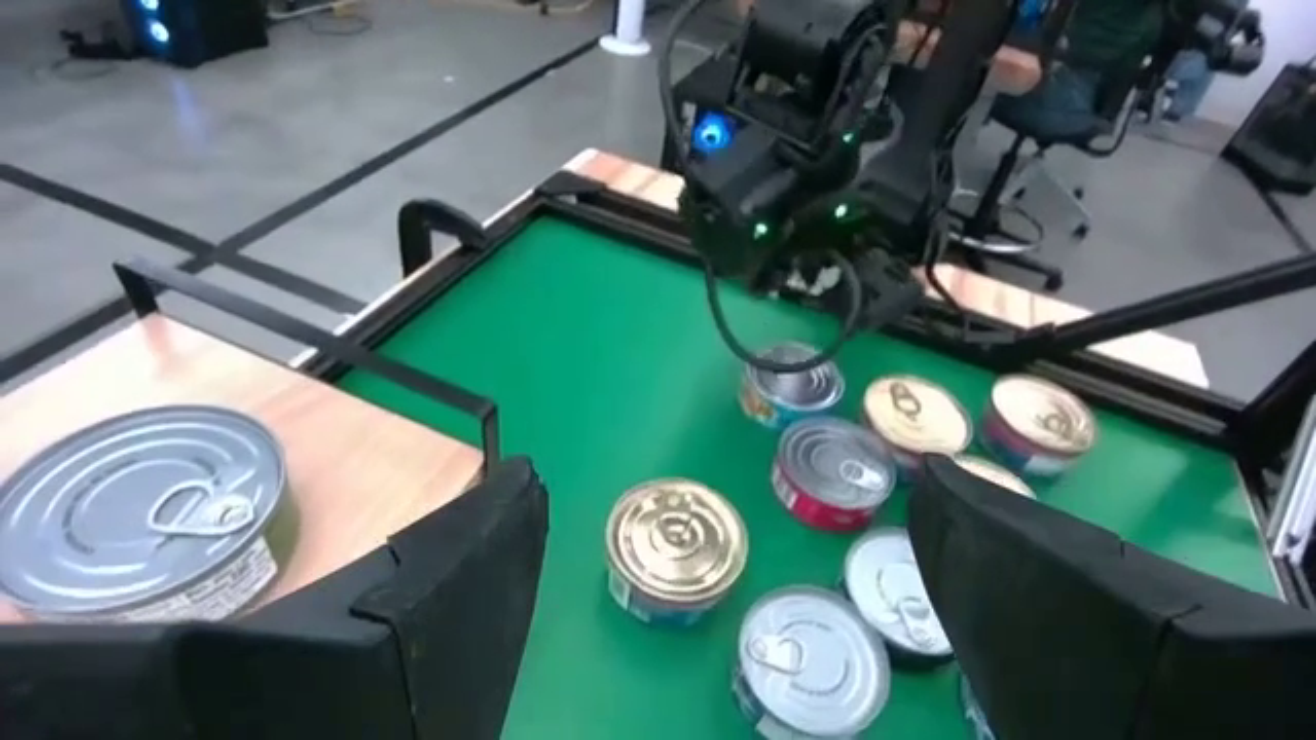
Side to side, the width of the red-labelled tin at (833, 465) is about 8.4 cm.
